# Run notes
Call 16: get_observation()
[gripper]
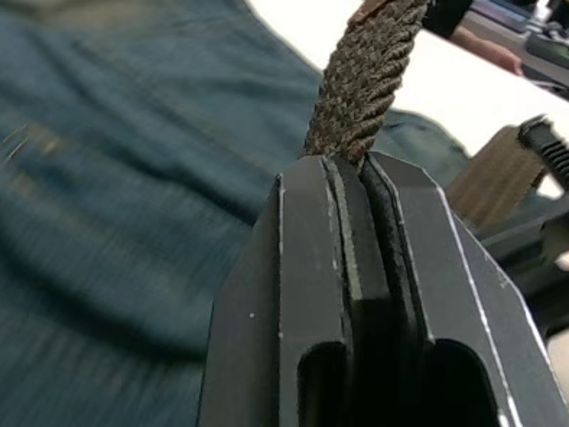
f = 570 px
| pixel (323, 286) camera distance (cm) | 6.3 |
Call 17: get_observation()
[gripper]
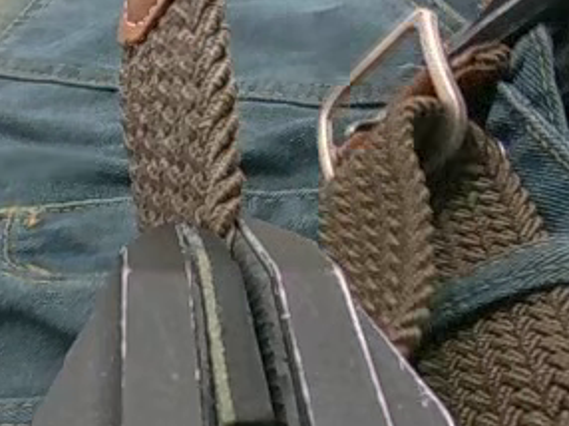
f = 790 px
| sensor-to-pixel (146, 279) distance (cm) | 7.3 |
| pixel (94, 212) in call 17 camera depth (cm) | 25.5 |
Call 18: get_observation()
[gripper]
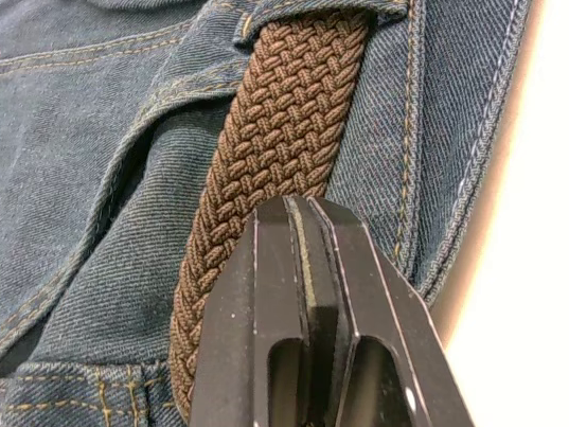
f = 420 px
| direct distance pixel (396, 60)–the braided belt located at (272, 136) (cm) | 3.9 |
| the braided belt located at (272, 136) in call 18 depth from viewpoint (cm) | 9.3 |
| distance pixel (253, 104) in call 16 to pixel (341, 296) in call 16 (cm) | 29.9 |
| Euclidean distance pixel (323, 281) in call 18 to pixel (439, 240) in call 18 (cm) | 4.6 |
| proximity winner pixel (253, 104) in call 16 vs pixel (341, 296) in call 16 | pixel (341, 296) in call 16 |
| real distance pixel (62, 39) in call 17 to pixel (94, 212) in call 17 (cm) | 13.7 |
